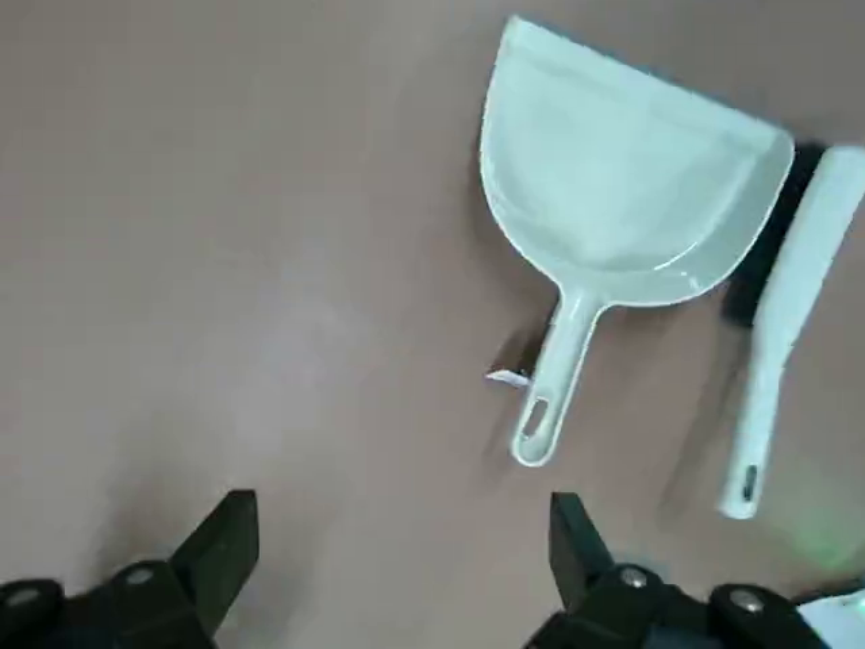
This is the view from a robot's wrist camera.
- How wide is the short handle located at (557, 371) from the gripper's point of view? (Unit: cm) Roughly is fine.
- The short handle located at (557, 371) has a width of 3 cm.
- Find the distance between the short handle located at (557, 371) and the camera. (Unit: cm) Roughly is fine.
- From where the picture was taken, the short handle located at (557, 371) is about 39 cm away.
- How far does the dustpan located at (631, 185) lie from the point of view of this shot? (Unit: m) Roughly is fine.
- In this image, the depth of the dustpan located at (631, 185) is roughly 0.41 m.
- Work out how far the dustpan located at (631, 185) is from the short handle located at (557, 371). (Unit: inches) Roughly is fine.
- The 3D distance between the dustpan located at (631, 185) and the short handle located at (557, 371) comes to 6 in.
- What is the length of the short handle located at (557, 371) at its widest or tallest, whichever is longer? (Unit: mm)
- Measured along its longest side, the short handle located at (557, 371) is about 130 mm.
